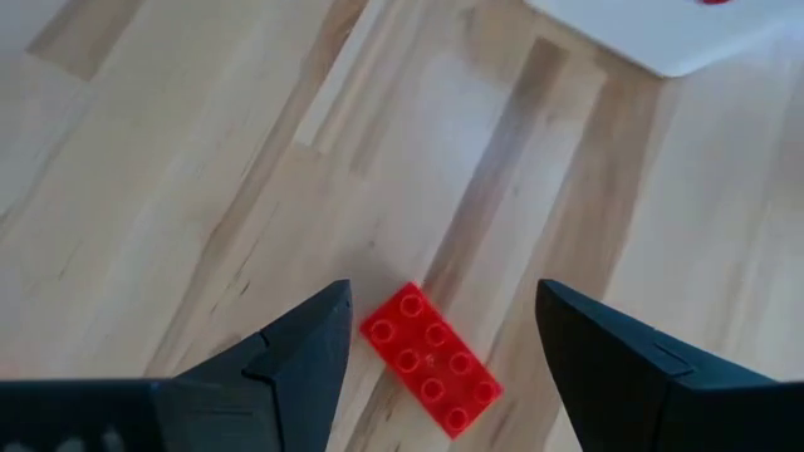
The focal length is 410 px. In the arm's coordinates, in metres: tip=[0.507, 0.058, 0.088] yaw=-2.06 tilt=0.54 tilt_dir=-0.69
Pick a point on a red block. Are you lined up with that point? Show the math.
Red block: pixel (430, 358)
Where the gripper would land: (414, 296)
Offset right in the image ~ 0.008 m
Offset up in the image ~ -0.025 m
Image right, in the arm's axes = (cos(yaw), sin(yaw)) = (cos(-2.06), sin(-2.06)) = (-0.470, -0.883)
Image up, in the arm's axes = (-sin(yaw), cos(yaw)) = (0.883, -0.470)
Move = offset right * image right + offset up * image up = 0.008 * (-0.470, -0.883) + (-0.025) * (0.883, -0.470) = (-0.026, 0.005) m
Goal = tip + move = (0.507, 0.058) + (-0.026, 0.005) = (0.481, 0.063) m
Distance to move = sqrt((-0.026)**2 + 0.005**2) = 0.026 m
Lined up (within 0.02 m)? 0.026 >= 0.02, so no
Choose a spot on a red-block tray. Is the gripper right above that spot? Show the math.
Red-block tray: pixel (653, 32)
Where the gripper would land: (414, 296)
Offset right in the image ~ 0.116 m
Offset up in the image ~ 0.129 m
Image right, in the arm's axes = (cos(yaw), sin(yaw)) = (cos(-2.06), sin(-2.06)) = (-0.470, -0.883)
Image up, in the arm's axes = (-sin(yaw), cos(yaw)) = (0.883, -0.470)
Move = offset right * image right + offset up * image up = 0.116 * (-0.470, -0.883) + 0.129 * (0.883, -0.470) = (0.059, -0.163) m
Goal = tip + move = (0.507, 0.058) + (0.059, -0.163) = (0.566, -0.105) m
Distance to move = sqrt(0.059**2 + (-0.163)**2) = 0.173 m
Lined up (within 0.02 m)? 0.173 >= 0.02, so no
